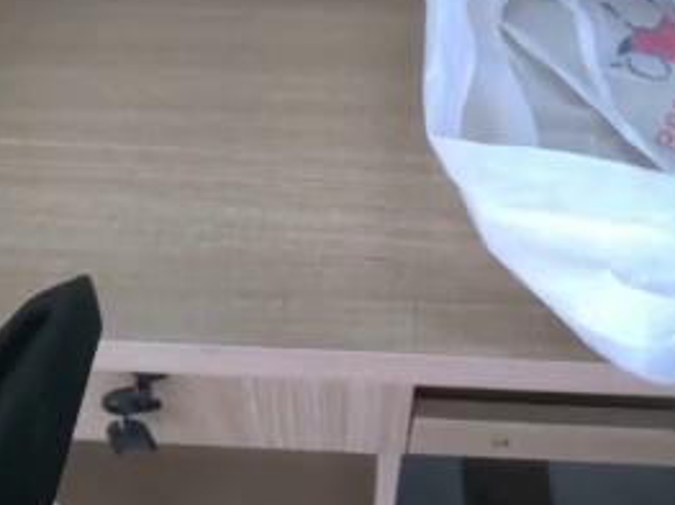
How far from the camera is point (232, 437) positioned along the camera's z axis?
1.587 feet

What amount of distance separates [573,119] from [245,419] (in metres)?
0.249

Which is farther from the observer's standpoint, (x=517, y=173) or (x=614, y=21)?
(x=614, y=21)

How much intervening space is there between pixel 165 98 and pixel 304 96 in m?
0.079

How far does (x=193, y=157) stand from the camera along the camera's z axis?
46.2 centimetres

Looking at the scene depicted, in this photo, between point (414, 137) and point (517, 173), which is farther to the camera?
point (414, 137)

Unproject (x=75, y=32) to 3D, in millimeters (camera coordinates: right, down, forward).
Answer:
(-159, -132, 526)

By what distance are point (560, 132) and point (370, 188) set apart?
0.113 m

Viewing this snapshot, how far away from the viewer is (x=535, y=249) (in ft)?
1.182

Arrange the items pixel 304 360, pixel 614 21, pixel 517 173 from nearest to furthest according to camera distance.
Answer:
pixel 517 173
pixel 304 360
pixel 614 21

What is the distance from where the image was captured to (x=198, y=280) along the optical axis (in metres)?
0.411

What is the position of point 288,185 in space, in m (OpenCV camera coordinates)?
(-0.026, -0.034, 0.451)

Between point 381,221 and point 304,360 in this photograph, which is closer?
point 304,360

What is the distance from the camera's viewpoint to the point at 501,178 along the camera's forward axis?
352 mm

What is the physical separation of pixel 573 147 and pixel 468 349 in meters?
0.146

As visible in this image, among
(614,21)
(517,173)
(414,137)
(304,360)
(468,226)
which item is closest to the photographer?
(517,173)

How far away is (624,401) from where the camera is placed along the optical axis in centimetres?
48.3

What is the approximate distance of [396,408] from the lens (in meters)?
0.458

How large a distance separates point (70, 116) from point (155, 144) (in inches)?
2.11

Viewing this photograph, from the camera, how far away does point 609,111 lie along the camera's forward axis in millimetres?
483

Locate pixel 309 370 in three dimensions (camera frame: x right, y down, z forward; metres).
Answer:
(-0.013, 0.056, 0.396)

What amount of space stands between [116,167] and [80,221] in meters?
0.040

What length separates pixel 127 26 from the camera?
53.0 centimetres
